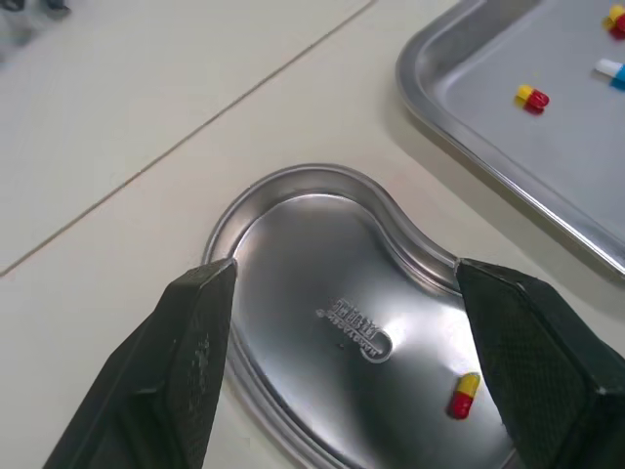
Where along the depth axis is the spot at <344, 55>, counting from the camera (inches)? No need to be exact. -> 11 inches
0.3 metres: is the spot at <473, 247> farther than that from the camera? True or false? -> false
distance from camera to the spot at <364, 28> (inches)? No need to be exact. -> 11 inches
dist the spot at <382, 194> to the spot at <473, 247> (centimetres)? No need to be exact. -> 5 centimetres
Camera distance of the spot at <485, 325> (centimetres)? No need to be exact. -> 9 centimetres
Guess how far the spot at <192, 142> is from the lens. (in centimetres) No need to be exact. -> 26 centimetres
